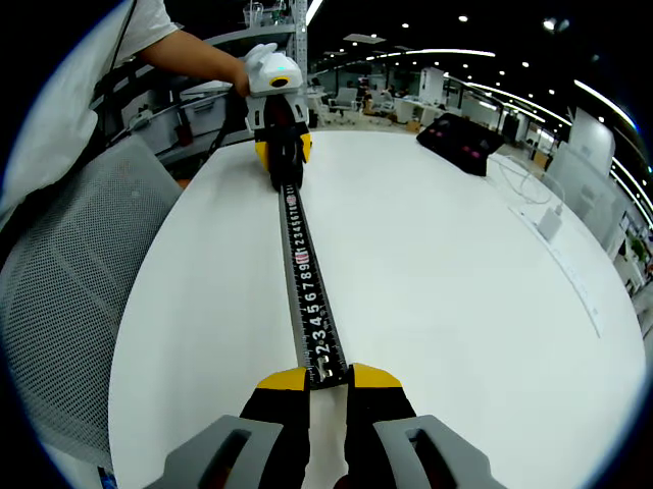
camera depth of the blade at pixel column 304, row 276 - 0.17 m
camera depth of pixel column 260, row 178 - 0.33 m
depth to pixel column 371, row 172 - 0.33 m
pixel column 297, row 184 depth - 0.28 m
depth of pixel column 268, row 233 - 0.22 m
